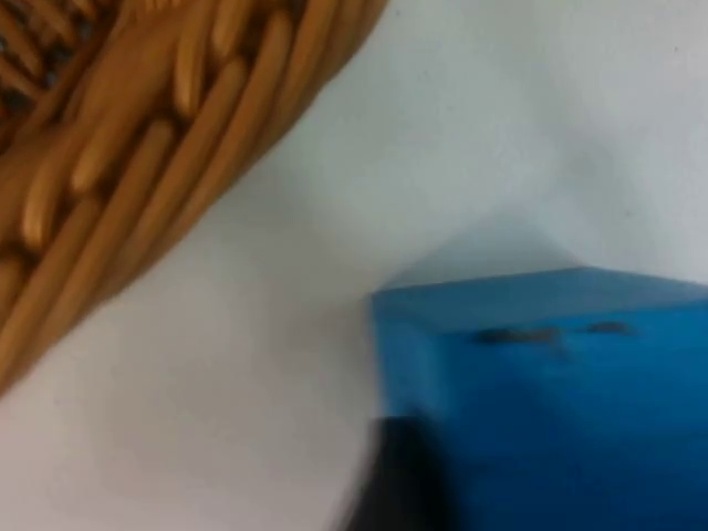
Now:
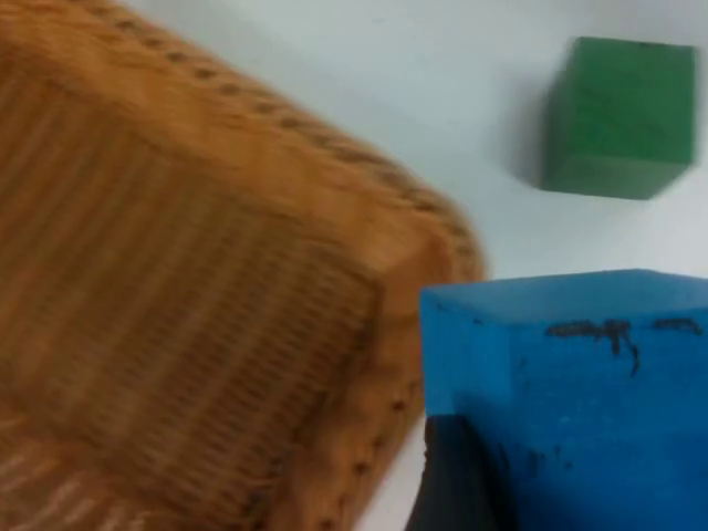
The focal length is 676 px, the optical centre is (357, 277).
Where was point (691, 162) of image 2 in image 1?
out of view
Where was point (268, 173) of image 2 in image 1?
out of view
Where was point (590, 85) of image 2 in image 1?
out of view
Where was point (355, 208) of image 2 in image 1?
out of view
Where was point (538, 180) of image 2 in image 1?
out of view
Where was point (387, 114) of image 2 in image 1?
out of view
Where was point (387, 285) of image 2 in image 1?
out of view
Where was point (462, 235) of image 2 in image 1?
out of view
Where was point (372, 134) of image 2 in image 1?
out of view
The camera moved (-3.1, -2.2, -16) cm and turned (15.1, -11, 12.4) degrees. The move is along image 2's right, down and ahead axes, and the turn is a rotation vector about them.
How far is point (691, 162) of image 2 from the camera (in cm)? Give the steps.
Match in image 1: out of view, so can't triangulate
Depth ≈ 26.0 cm
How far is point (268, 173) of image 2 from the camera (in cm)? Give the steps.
Match in image 1: out of view, so can't triangulate
Depth ≈ 28.1 cm
